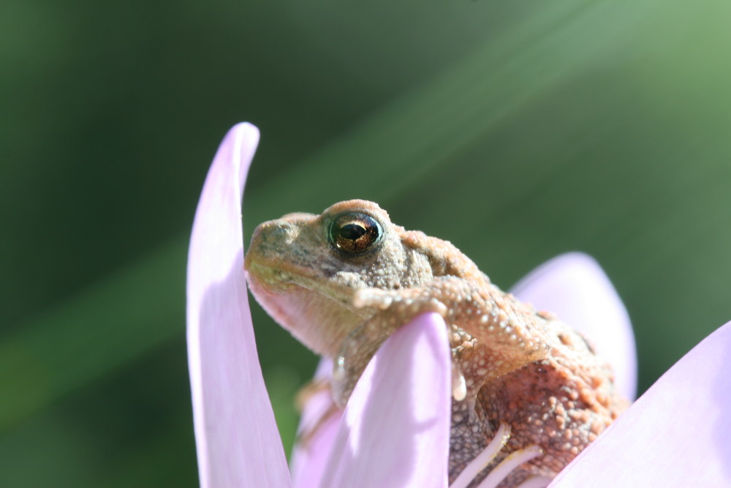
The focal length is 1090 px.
* **distance camera to the spot at pixel (392, 280):** 4.9 cm
* **distance camera to the pink petal near (585, 309):** 7.2 cm
* **distance camera to the spot at pixel (585, 404):** 5.3 cm
